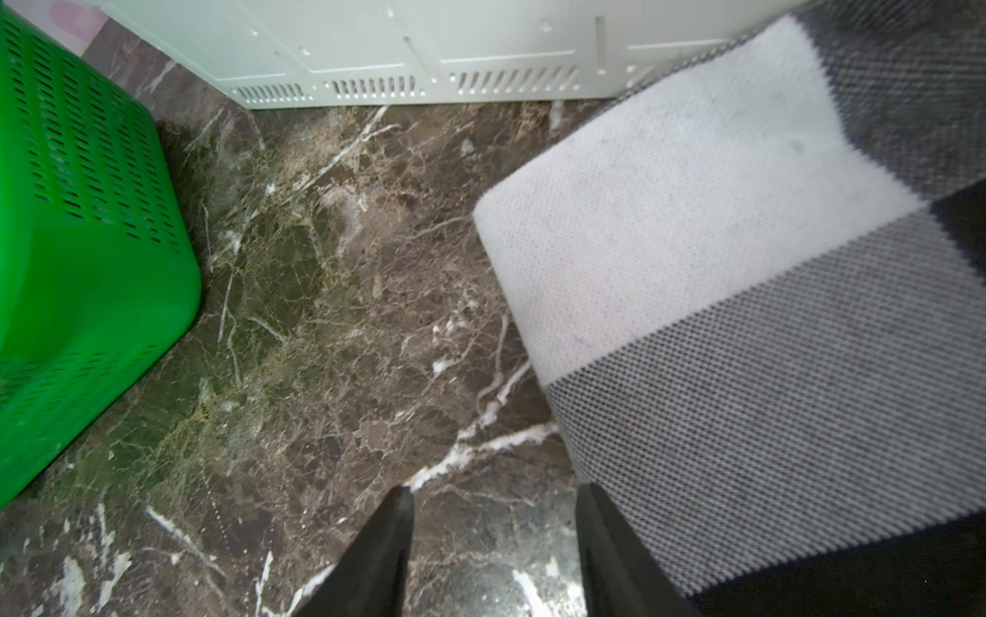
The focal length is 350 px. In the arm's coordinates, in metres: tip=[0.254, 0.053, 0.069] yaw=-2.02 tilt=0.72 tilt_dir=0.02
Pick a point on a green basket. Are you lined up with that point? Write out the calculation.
Green basket: pixel (100, 286)
Going straight down, the gripper lands at: (541, 457)
Gap right in the image: about -0.212 m
Gap up in the image: about 0.073 m
Image right, in the arm's axes = (cos(yaw), sin(yaw)) = (cos(-2.02), sin(-2.02)) = (-0.434, -0.901)
Image up, in the arm's axes = (-sin(yaw), cos(yaw)) = (0.901, -0.434)
Move = gap right * image right + gap up * image up = -0.212 * (-0.434, -0.901) + 0.073 * (0.901, -0.434) = (0.158, 0.159) m
Target = tip + move = (0.254, 0.053) + (0.158, 0.159) = (0.412, 0.212) m
Length of the move = sqrt(0.158^2 + 0.159^2) = 0.224 m
Lined up (within 0.02 m)? 0.224 >= 0.02, so no
